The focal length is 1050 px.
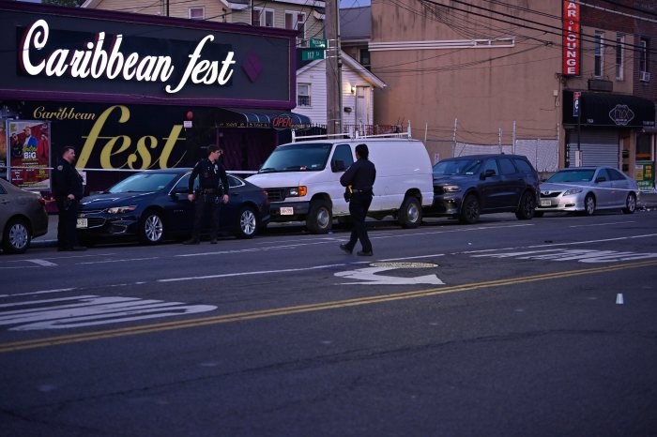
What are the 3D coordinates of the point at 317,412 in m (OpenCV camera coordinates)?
(-0.07, 1.17, 6.35)

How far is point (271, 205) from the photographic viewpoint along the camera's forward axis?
2281 cm

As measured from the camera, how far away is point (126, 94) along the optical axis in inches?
1209

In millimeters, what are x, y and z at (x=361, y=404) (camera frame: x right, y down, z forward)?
(208, 1163, 6543)

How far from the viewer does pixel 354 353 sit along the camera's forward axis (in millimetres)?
8156

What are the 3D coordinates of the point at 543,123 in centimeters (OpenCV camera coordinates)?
(934, -413, 4544)

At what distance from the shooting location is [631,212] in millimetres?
32969

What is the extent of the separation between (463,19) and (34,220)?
32.0 metres

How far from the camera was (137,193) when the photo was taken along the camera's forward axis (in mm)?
20266

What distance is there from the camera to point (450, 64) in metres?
47.8

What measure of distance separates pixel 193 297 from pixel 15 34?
19295 mm

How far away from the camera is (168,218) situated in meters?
20.4

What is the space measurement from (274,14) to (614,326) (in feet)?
128

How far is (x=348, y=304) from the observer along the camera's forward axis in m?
10.7

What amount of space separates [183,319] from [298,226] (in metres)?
16.5

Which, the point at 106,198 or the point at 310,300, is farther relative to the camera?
the point at 106,198

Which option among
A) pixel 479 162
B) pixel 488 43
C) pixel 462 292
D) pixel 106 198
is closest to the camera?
pixel 462 292

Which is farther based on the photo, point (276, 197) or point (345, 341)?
point (276, 197)

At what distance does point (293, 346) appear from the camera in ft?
27.5

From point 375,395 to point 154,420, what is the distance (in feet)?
4.89

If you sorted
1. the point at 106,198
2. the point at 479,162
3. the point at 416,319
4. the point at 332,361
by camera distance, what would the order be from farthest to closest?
the point at 479,162
the point at 106,198
the point at 416,319
the point at 332,361

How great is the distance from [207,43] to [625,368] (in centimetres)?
2656
